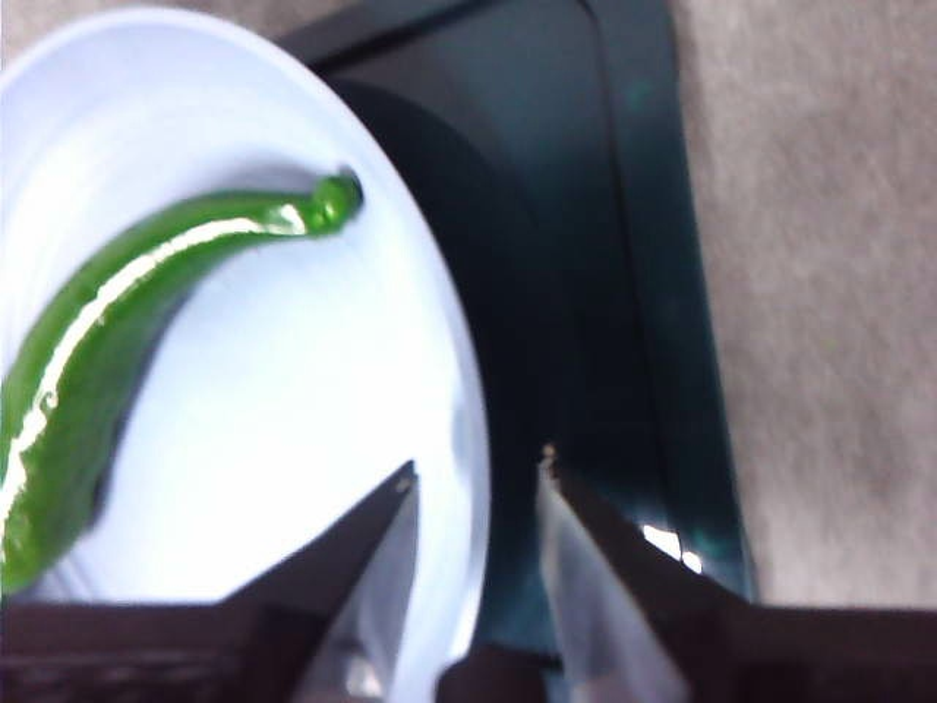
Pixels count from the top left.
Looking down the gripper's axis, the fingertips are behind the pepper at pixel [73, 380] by 5.1 cm.
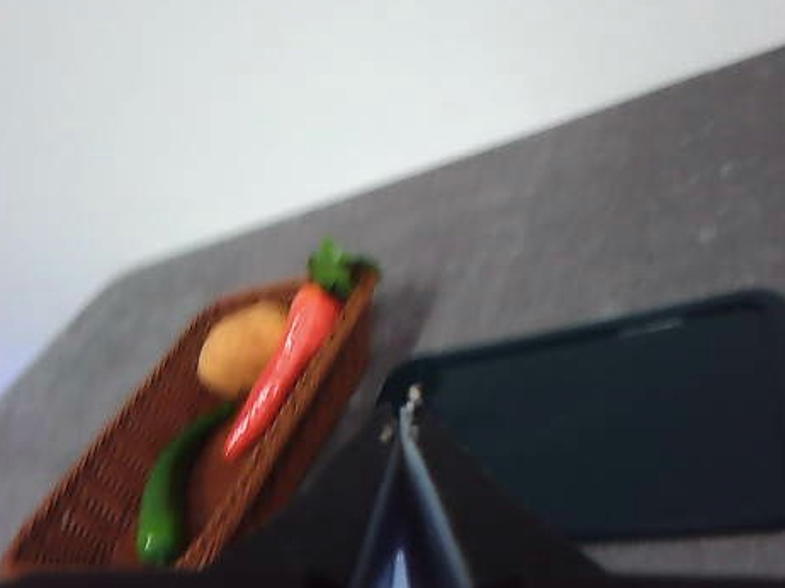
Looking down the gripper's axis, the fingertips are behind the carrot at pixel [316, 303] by 41.5 cm.
